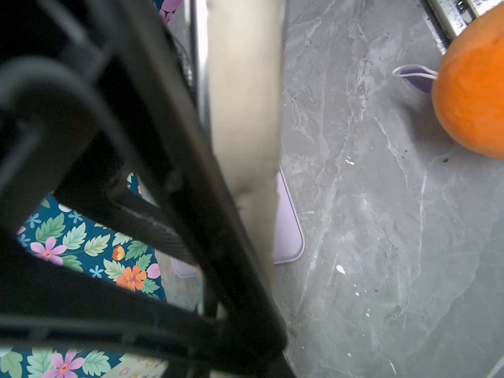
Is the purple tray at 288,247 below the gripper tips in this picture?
no
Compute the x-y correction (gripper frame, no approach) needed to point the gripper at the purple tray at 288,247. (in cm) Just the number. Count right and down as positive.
10.6, 15.6
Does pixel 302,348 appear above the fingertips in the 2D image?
no
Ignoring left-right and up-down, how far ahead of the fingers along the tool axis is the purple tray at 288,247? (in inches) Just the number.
8.7
